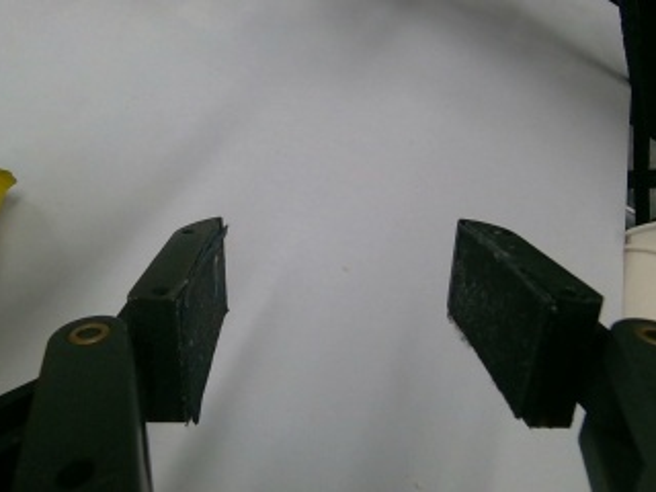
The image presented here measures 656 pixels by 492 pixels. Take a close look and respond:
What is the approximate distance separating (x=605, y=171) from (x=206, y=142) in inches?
10.13

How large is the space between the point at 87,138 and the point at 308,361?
0.136 m

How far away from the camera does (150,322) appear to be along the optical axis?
70 millimetres

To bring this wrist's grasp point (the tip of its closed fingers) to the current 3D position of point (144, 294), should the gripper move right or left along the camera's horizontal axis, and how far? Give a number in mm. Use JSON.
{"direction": "left", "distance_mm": 31}

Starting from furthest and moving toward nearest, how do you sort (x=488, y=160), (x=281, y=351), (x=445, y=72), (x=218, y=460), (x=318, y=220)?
(x=445, y=72) → (x=488, y=160) → (x=318, y=220) → (x=281, y=351) → (x=218, y=460)

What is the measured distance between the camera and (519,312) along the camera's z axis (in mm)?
81

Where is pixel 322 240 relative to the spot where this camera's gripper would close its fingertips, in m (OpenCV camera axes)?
(-0.004, -0.004, 0.094)

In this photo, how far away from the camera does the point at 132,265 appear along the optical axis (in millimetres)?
171

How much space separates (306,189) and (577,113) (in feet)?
0.726

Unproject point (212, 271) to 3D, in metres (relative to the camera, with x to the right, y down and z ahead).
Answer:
(-0.024, 0.005, 0.091)

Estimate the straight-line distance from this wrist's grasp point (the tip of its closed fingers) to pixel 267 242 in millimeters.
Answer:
89

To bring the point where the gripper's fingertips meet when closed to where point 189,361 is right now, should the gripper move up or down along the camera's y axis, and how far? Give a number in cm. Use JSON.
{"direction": "down", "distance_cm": 1.8}

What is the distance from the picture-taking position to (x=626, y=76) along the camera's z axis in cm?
36.6

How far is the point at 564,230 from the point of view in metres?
0.265

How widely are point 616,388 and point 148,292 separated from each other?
73 mm

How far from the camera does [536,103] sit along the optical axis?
0.311 metres

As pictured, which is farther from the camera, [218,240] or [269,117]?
[269,117]

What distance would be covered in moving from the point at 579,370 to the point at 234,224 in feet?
0.482

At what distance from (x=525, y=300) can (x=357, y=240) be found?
0.444ft

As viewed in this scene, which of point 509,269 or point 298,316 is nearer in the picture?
point 509,269

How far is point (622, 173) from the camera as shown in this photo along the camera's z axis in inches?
12.16

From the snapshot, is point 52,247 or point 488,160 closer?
point 52,247

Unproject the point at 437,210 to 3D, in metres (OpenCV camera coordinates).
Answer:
(0.057, -0.019, 0.239)

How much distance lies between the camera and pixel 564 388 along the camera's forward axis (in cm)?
7.9

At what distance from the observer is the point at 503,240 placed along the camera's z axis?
3.73 inches

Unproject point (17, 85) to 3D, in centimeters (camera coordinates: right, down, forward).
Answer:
(-13.9, -7.2, 18.8)

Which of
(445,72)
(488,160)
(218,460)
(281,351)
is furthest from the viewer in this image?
(445,72)
